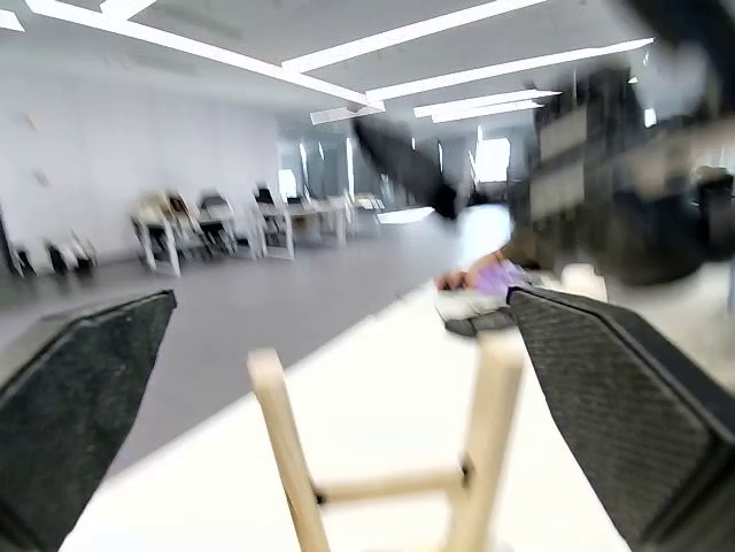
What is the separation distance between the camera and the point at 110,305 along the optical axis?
7.2cm

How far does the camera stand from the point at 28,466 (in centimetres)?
5.0

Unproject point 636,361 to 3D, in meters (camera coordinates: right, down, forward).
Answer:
(0.043, 0.011, 0.055)

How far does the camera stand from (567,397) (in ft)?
0.235

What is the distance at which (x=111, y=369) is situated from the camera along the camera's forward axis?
69 mm

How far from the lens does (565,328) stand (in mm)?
72

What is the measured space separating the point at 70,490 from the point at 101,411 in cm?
1.4

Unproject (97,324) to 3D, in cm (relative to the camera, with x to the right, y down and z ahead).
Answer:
(-5.0, 0.6, 6.5)

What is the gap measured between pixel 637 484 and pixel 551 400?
26 mm

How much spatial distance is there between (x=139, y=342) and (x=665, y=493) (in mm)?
98

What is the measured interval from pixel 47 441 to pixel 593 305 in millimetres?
98

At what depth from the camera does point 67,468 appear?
59mm

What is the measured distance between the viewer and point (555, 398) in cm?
7.6

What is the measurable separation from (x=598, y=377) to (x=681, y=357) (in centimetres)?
1.2

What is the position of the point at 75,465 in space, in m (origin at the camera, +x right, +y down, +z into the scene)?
(-0.051, 0.030, 0.060)

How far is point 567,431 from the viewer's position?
73 millimetres

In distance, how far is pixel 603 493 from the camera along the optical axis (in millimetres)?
63

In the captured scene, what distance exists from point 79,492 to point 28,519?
1.3 cm
